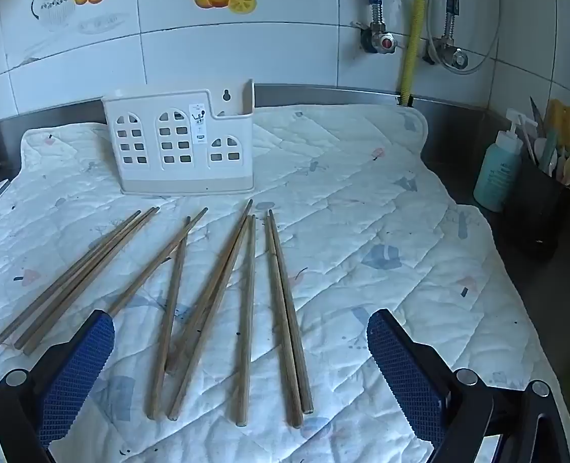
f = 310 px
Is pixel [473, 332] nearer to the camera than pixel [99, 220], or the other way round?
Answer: pixel [473, 332]
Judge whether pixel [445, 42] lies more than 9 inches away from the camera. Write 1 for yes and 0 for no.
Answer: 1
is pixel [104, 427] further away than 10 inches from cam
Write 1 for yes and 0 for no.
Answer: 0
